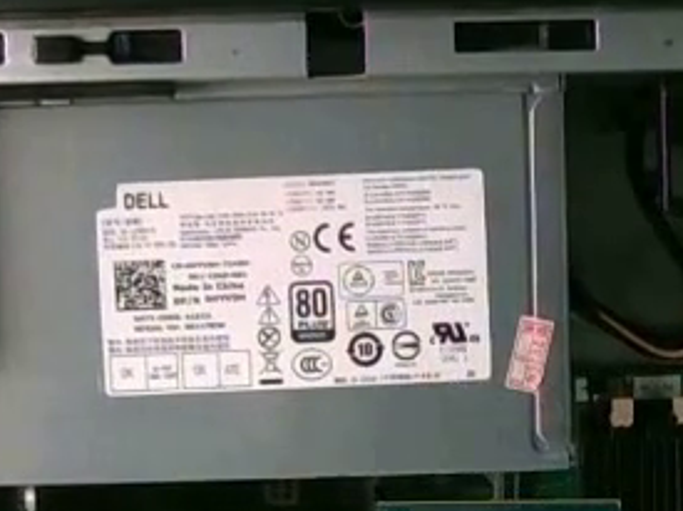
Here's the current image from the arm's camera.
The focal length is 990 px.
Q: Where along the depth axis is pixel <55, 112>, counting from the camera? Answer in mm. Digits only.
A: 198
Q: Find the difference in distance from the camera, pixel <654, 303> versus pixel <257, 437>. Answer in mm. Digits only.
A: 139
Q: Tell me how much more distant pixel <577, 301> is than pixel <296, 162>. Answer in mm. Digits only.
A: 121
